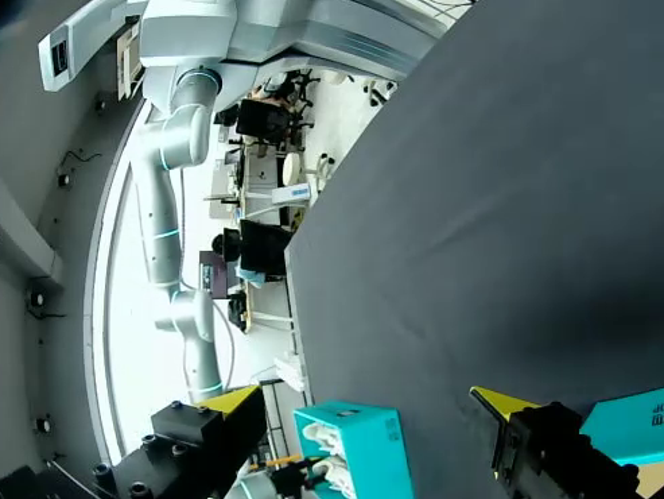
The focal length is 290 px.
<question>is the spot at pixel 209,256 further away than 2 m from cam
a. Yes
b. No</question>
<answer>a</answer>
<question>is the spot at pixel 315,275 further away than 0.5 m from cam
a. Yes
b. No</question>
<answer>a</answer>
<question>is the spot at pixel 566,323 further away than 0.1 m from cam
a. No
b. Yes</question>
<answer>b</answer>
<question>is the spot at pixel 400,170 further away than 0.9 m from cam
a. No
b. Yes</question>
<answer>a</answer>
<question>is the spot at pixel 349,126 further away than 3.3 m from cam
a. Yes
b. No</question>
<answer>b</answer>
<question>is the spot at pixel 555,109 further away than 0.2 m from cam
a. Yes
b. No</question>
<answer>a</answer>
